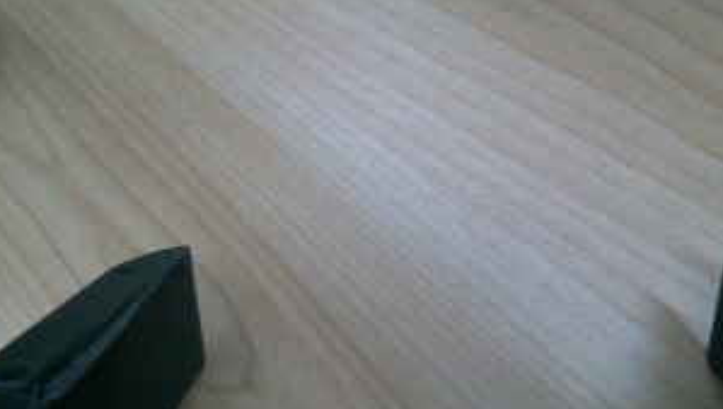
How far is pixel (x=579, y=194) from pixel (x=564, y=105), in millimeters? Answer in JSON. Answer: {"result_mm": 26}
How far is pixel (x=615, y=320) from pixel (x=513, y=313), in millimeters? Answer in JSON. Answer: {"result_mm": 20}
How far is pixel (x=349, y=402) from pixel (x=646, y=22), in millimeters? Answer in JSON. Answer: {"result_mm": 127}
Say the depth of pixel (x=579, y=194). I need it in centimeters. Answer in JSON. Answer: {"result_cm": 11.6}
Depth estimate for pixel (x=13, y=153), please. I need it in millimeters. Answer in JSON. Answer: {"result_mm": 131}
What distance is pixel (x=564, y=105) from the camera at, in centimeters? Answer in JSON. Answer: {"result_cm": 12.8}
